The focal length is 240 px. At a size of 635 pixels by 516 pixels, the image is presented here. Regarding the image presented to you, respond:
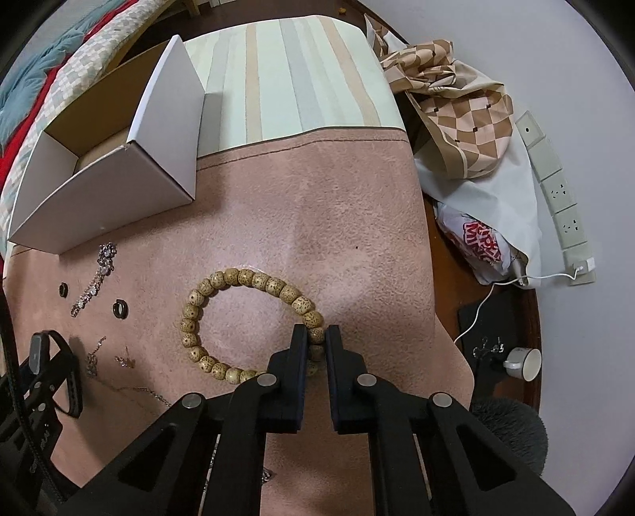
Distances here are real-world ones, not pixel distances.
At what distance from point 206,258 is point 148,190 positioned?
0.055 meters

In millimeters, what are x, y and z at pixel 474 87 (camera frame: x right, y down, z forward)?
(364, -417, 351)

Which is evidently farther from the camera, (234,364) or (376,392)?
(234,364)

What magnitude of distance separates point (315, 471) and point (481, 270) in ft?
1.887

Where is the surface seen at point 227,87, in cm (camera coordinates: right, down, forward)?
(-7.7, -15.9, 16.0)

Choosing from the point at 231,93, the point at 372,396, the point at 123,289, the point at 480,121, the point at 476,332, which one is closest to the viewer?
the point at 372,396

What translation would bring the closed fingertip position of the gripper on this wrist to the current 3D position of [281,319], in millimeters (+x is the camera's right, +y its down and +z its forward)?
(-19, -9, 1)

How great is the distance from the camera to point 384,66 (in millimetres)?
409

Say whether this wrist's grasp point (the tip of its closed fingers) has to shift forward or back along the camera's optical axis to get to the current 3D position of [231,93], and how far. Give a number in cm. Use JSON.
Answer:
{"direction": "forward", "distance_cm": 2.9}

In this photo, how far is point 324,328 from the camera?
0.128 meters

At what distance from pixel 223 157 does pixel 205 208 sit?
39 millimetres

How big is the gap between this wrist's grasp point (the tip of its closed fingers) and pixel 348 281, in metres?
0.035

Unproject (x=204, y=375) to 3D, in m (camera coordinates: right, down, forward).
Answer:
(-0.066, 0.063, 0.124)

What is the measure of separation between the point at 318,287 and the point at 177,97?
0.496ft

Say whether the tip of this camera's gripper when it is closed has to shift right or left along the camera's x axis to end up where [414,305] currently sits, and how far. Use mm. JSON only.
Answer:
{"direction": "right", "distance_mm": 56}

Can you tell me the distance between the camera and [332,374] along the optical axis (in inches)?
3.32

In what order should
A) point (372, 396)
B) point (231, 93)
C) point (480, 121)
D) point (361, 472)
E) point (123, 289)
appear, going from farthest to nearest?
point (480, 121), point (231, 93), point (123, 289), point (361, 472), point (372, 396)

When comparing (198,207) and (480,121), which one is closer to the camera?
(198,207)

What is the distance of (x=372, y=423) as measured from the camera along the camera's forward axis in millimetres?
63

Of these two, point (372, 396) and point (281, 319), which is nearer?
point (372, 396)

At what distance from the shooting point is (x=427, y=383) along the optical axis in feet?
0.409

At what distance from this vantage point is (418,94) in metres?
0.460

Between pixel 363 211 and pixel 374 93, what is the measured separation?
11.1cm

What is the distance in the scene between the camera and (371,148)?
5.81 inches

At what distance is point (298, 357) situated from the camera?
0.091 m

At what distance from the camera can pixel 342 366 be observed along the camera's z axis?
87 mm

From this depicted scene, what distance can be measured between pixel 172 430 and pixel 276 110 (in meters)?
0.195
